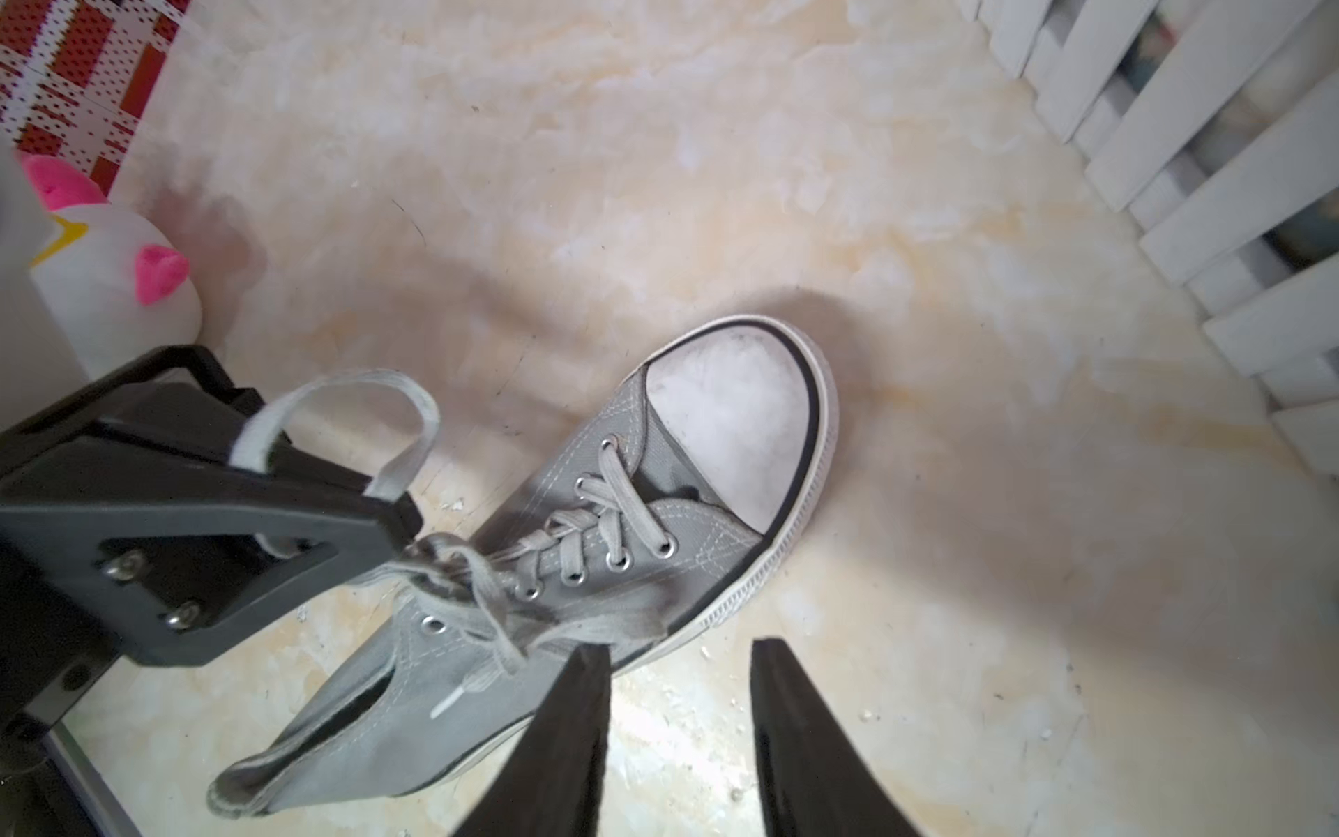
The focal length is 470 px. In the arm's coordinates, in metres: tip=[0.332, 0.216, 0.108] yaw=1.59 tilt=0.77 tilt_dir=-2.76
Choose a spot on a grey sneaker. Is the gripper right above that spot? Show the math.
Grey sneaker: at (648, 530)
Where the gripper would land: (754, 611)
Error right in the picture ~ -0.027 m
Error up in the picture ~ 0.029 m
Picture right, in the arm's axes = (cos(yaw), sin(yaw)) = (cos(1.59), sin(1.59)) = (-0.019, 1.000)
Picture up, in the arm's axes = (-sin(yaw), cos(yaw)) = (-1.000, -0.019)
Move = error right * picture right + error up * picture up = -0.027 * (-0.019, 1.000) + 0.029 * (-1.000, -0.019) = (-0.028, -0.028) m
Goal = tip + move = (0.332, 0.216) + (-0.028, -0.028) = (0.304, 0.188) m
Distance to move = sqrt((-0.028)**2 + (-0.028)**2) = 0.040 m
Lined up (within 0.02 m)? 0.040 >= 0.02, so no
